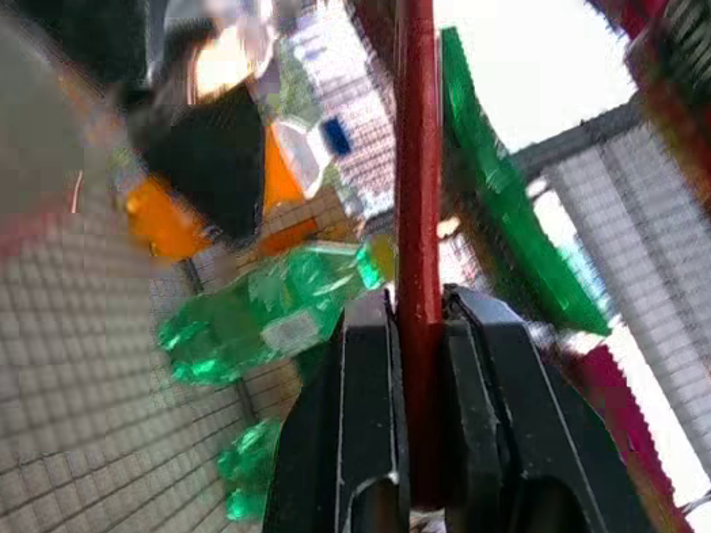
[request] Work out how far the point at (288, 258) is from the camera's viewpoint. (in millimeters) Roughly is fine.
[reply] about 333 millimeters
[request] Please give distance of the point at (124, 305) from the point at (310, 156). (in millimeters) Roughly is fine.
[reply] about 151 millimeters
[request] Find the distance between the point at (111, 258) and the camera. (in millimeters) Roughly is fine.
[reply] about 315 millimeters
